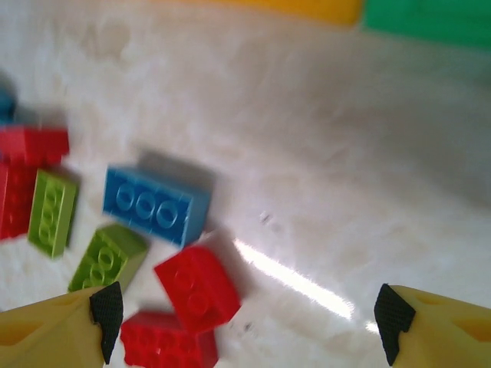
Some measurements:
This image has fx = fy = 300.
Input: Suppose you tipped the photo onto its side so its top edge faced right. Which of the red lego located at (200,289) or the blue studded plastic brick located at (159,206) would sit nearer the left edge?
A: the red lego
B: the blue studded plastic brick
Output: A
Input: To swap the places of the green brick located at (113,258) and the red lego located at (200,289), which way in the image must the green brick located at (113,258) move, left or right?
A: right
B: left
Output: A
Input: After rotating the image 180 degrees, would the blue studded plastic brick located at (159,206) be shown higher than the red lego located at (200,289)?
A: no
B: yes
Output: A
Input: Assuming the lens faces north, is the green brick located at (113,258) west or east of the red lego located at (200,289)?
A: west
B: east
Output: A
